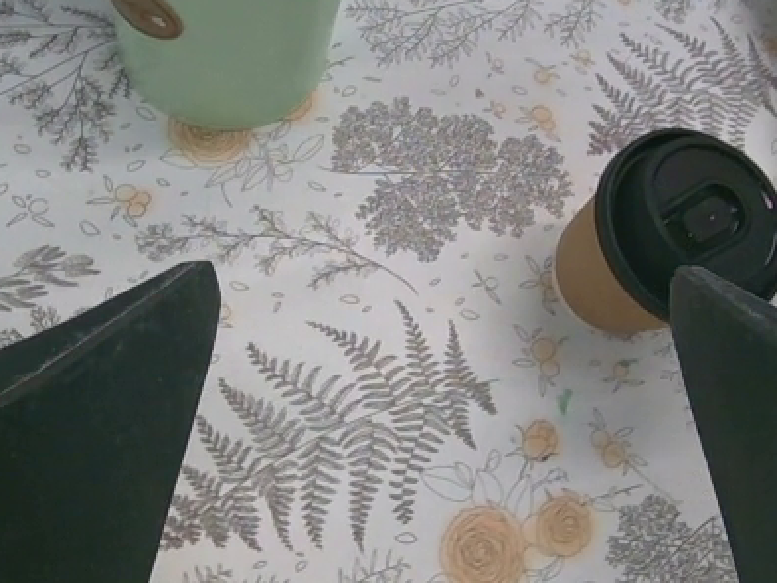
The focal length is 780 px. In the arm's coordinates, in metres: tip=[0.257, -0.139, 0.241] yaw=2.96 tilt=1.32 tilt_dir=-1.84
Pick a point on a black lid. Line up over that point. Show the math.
Black lid: at (683, 198)
Spot straight below the gripper: (301, 429)
Offset right in the image: about 0.135 m
Offset up in the image: about 0.084 m
Image right, in the arm's axes = (cos(yaw), sin(yaw)) = (cos(2.96), sin(2.96)) = (-0.984, 0.181)
Image up, in the arm's axes = (-sin(yaw), cos(yaw)) = (-0.181, -0.984)
Move = offset right * image right + offset up * image up = 0.135 * (-0.984, 0.181) + 0.084 * (-0.181, -0.984) = (-0.148, -0.058) m
Target = tip + move = (0.257, -0.139) + (-0.148, -0.058) = (0.109, -0.197) m
Length of the move = sqrt((-0.148)^2 + (-0.058)^2) = 0.159 m
Lined up before moving (within 0.02 m)? 0.159 >= 0.02, so no
